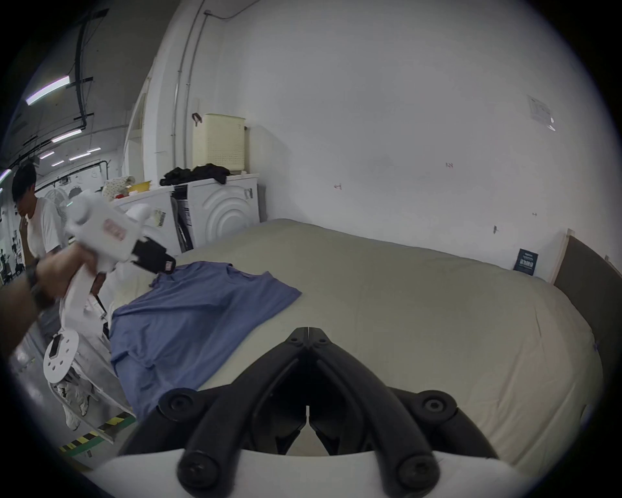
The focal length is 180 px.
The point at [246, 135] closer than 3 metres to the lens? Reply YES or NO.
YES
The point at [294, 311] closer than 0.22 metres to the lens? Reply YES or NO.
NO
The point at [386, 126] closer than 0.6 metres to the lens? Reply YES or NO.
NO
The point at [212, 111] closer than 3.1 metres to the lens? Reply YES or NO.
YES
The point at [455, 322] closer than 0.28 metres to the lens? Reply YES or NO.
NO
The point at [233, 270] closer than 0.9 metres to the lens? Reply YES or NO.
YES
